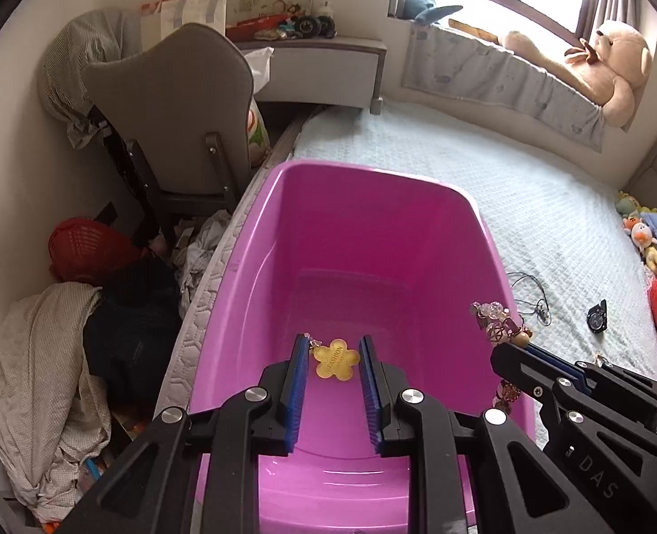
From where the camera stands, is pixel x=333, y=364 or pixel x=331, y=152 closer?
pixel x=333, y=364

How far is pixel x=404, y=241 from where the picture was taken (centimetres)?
38.2

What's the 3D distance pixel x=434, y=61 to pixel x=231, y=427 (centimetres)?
127.1

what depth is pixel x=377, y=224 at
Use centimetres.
36.6

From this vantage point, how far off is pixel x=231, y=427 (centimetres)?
6.2

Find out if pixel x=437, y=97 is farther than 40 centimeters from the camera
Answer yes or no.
Yes

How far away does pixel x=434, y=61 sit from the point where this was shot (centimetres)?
84.0

